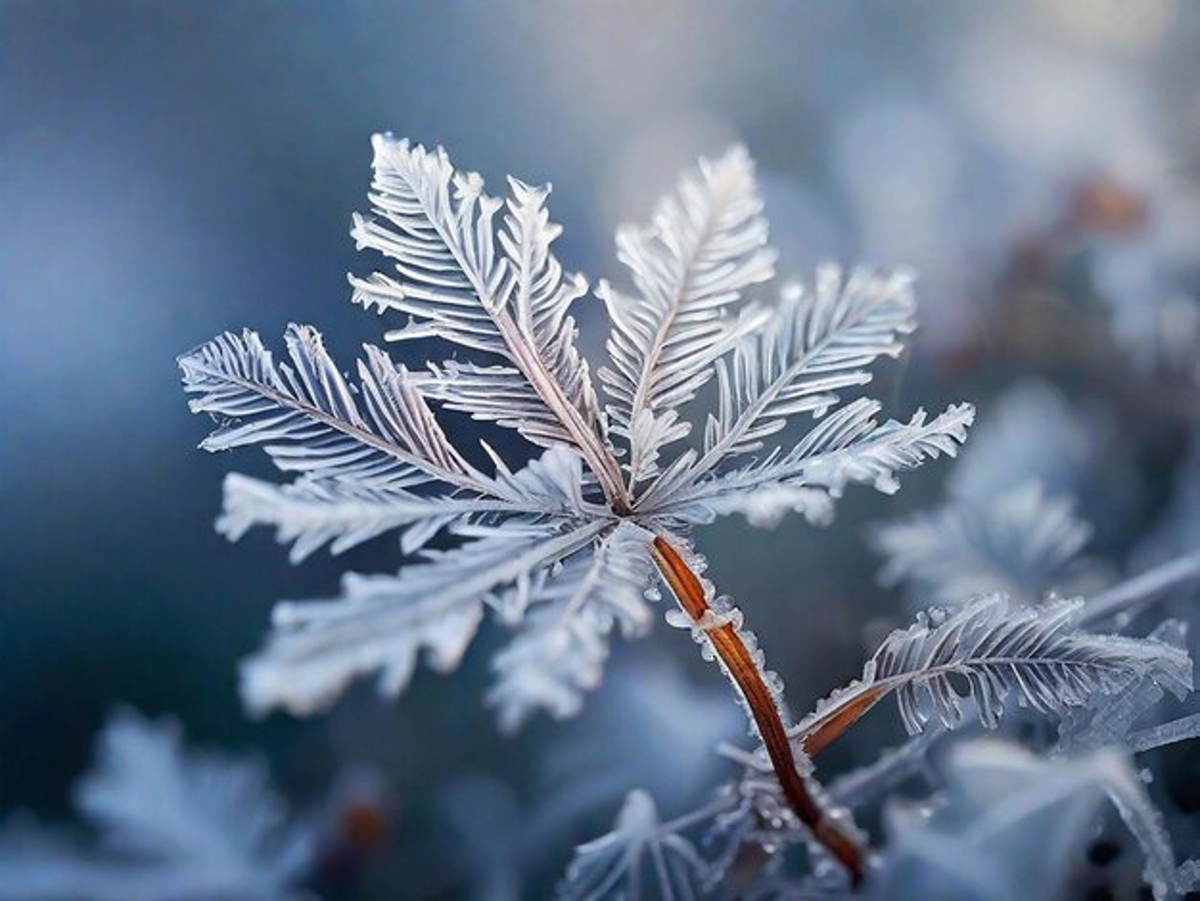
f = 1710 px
- the feathery frost crystal at column 549, row 395 breadth (m): 0.048
- the reddish brown stalk at column 760, row 708 to the feathery frost crystal at column 549, row 395 dist (m): 0.025
